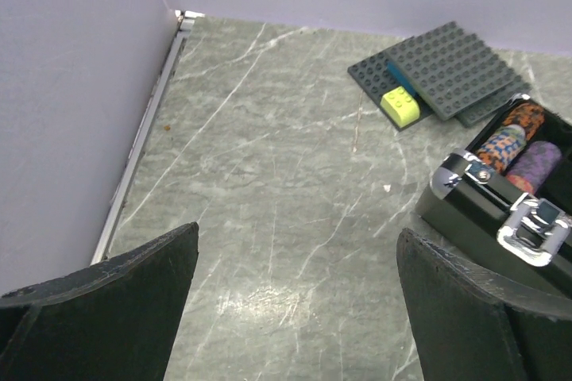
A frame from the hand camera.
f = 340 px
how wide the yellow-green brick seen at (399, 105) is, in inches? Probably around 2.1 in.
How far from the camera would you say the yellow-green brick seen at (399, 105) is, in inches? Somewhere near 18.1 in.
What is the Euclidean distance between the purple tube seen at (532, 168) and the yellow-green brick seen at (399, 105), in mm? Around 179 mm.
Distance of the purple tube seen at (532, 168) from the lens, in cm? 40.6 cm or so.
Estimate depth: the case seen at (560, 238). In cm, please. I'd estimate 17.3 cm.
